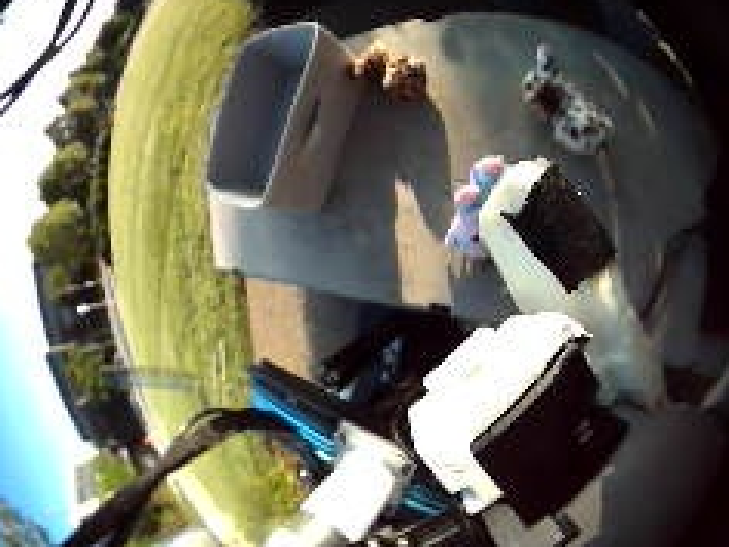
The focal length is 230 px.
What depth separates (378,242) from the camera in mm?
461

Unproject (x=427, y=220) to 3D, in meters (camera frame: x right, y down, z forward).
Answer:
(0.111, -0.091, 0.410)

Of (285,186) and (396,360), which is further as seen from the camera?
(396,360)

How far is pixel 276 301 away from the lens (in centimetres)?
145.3

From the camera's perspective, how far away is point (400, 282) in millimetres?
457

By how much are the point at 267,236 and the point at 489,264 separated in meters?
0.528

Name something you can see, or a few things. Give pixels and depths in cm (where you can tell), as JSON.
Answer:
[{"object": "pastel plush", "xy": [474, 205], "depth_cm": 32.1}, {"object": "brown plush", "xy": [390, 69]}, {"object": "white open container", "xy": [285, 112]}]

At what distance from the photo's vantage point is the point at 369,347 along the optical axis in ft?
1.580

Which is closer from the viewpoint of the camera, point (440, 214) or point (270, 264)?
point (440, 214)

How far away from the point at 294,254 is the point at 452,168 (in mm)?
394

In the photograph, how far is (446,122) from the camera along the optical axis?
36.2 cm

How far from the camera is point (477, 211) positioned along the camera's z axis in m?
0.323

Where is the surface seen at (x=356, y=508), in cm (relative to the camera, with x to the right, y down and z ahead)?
(0.6, 33.4, 24.0)

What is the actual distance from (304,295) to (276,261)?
0.743 metres

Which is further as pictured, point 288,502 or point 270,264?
point 288,502

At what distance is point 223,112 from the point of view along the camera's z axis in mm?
398

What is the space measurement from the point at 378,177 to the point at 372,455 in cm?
47.4

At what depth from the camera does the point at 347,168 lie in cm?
46.0
